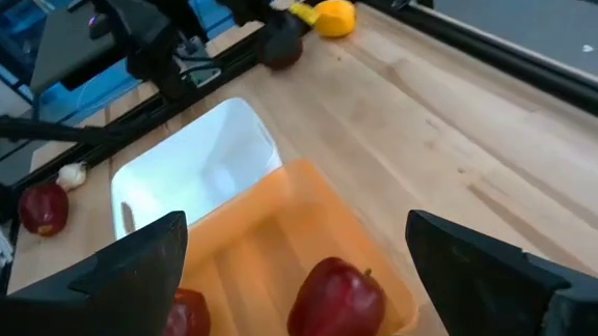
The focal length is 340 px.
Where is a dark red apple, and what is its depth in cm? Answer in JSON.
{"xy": [335, 315], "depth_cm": 24.6}
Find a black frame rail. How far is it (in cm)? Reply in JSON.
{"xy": [560, 82], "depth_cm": 34.6}
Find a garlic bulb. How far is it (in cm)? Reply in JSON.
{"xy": [71, 178], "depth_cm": 56.9}
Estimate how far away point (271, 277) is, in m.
0.350
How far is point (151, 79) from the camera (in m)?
0.554
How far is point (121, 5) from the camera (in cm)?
48.2
